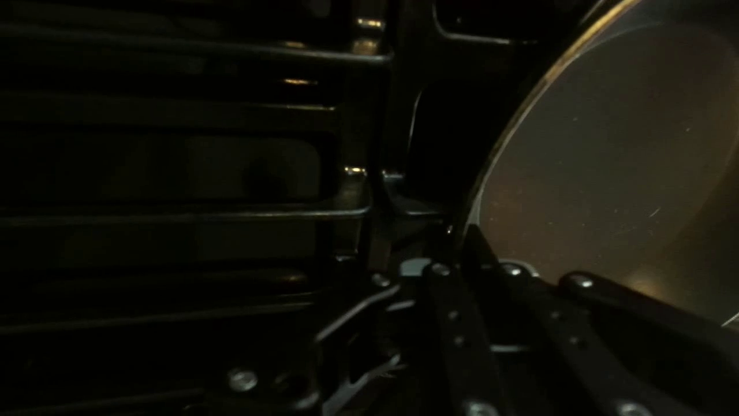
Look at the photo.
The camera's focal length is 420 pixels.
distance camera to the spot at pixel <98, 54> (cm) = 15.8
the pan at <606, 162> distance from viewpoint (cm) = 19.4
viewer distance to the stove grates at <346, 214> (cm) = 18.3
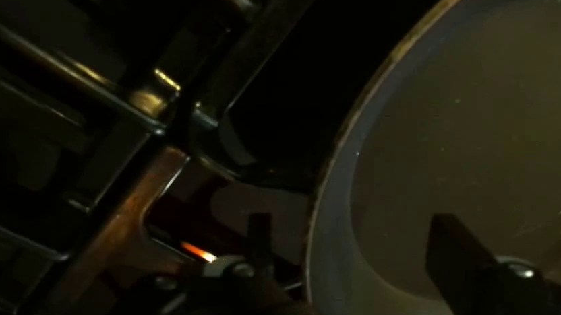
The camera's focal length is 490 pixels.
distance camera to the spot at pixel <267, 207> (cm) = 23.2
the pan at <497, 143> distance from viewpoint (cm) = 20.4
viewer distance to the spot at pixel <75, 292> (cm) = 22.2
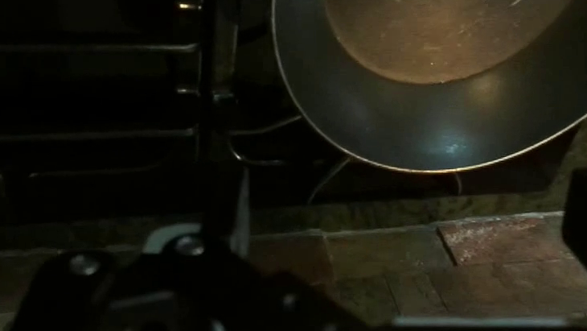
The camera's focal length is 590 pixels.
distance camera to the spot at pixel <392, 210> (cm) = 46.5
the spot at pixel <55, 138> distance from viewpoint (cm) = 31.3
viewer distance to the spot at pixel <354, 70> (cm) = 29.8
